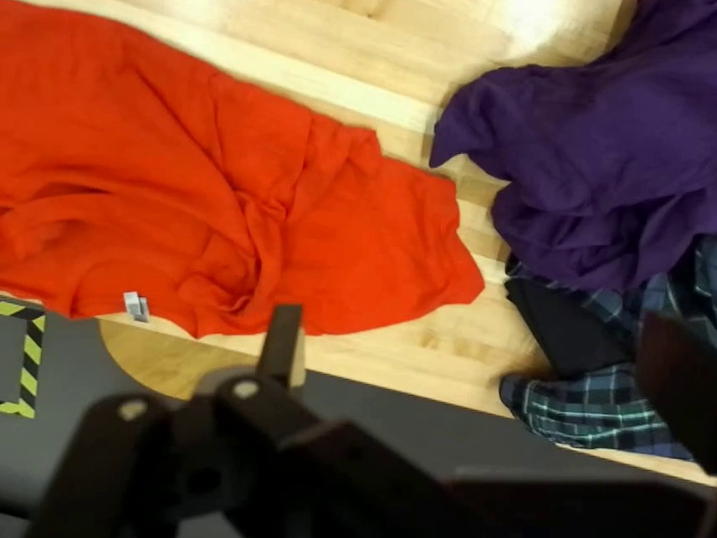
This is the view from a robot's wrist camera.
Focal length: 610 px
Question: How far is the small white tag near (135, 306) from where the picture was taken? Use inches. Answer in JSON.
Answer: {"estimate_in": 25.5}

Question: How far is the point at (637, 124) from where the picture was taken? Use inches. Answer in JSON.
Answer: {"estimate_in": 18.6}

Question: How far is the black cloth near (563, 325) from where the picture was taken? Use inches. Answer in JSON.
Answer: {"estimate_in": 25.4}

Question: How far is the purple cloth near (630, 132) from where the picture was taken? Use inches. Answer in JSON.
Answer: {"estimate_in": 18.7}

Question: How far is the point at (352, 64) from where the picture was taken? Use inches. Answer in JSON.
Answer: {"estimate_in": 21.1}

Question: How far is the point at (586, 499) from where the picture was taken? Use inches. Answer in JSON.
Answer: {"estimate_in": 3.5}

